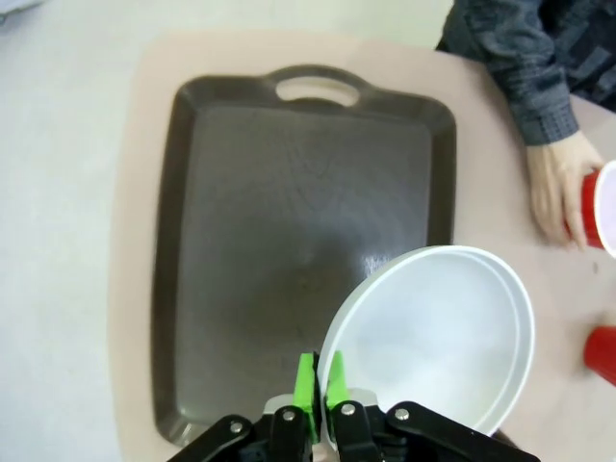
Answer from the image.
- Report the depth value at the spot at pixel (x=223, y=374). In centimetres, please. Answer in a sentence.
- The spot at pixel (x=223, y=374) sits about 35.2 cm away.
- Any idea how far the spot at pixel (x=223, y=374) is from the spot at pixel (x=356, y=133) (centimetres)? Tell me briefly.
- Best guess: 29.4 cm.
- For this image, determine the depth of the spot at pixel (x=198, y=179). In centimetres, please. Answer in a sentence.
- It's 33.6 cm away.
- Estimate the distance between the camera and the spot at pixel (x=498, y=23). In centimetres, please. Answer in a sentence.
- It's roughly 28.4 cm from the lens.
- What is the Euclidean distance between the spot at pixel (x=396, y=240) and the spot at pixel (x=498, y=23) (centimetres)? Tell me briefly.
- Close to 27.2 cm.
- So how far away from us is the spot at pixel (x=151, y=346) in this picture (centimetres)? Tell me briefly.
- Roughly 33.9 cm.
